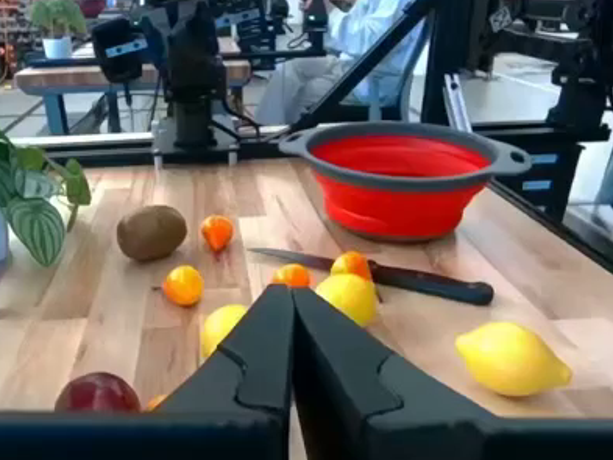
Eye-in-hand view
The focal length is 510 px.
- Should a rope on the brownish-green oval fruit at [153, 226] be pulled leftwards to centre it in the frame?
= no
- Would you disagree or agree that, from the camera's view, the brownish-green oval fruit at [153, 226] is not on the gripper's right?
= agree
